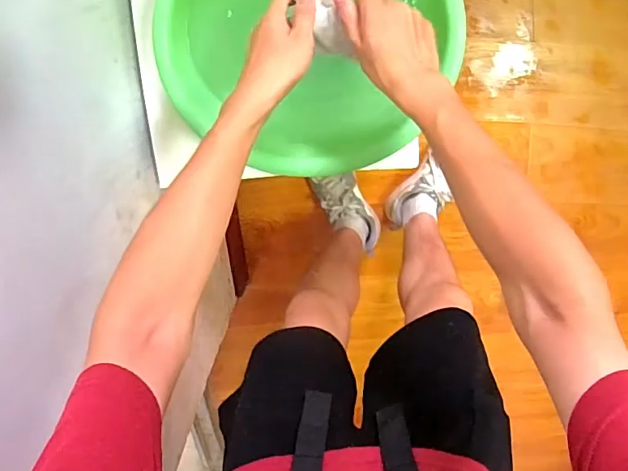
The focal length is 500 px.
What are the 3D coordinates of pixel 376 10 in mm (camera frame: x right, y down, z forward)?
(57, -213, 431)

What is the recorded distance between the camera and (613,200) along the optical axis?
3.568 feet

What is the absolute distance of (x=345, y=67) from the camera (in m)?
0.61

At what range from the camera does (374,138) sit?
59.7 centimetres

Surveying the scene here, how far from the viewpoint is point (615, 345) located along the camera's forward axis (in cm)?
25.2

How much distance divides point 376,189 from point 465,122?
0.74 m

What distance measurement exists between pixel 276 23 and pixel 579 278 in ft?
1.13

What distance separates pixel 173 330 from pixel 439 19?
42.4 centimetres

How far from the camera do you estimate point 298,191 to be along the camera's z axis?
3.777 ft

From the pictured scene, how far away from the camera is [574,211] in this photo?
1.13 metres

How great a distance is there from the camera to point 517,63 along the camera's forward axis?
984 mm

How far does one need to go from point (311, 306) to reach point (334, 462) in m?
0.27

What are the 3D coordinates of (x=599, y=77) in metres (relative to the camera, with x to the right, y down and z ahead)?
(0.637, -0.386, 0.956)

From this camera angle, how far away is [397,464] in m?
0.46

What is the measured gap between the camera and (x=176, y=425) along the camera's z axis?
2.458 ft

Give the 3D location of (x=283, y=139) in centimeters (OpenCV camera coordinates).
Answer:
(-3.6, -11.7, 59.3)
